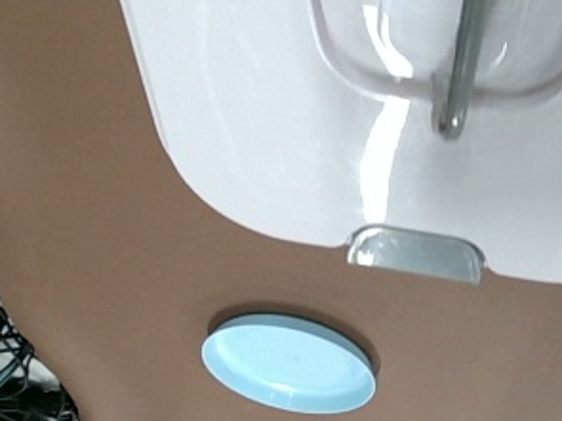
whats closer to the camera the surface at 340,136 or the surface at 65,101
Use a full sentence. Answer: In this photo, of the surface at 340,136 and the surface at 65,101, the one closer to the camera is the surface at 340,136.
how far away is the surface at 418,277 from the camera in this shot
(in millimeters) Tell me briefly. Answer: The depth of the surface at 418,277 is 614mm.
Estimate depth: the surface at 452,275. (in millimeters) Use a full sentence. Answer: The z-distance from the camera to the surface at 452,275 is 341mm.
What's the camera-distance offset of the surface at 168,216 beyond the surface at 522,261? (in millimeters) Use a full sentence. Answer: In this image, the surface at 168,216 is behind the surface at 522,261 by roughly 304mm.
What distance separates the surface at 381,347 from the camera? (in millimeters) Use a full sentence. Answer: The camera sees the surface at 381,347 at a depth of 714mm.
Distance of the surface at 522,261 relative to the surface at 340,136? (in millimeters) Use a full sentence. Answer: The surface at 522,261 lies at a distance from the surface at 340,136 of about 105mm.
